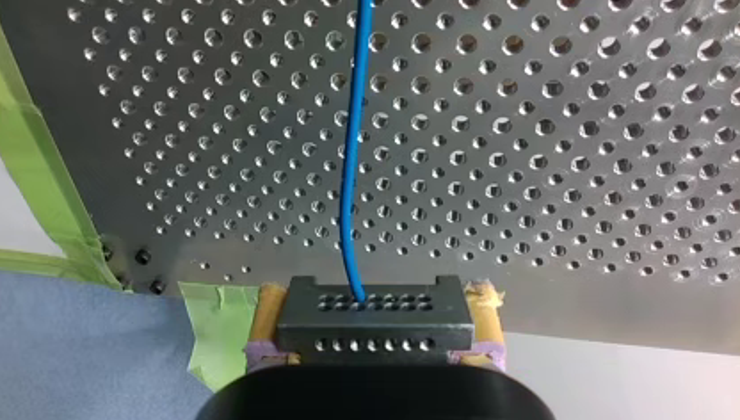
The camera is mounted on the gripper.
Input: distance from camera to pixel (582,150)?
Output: about 26.5 centimetres
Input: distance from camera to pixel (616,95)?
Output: about 24.5 centimetres
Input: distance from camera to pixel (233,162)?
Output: about 30.7 centimetres
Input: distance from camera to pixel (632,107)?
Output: about 24.7 centimetres
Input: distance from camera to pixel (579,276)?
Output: about 31.7 centimetres
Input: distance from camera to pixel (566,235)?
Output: about 29.9 centimetres
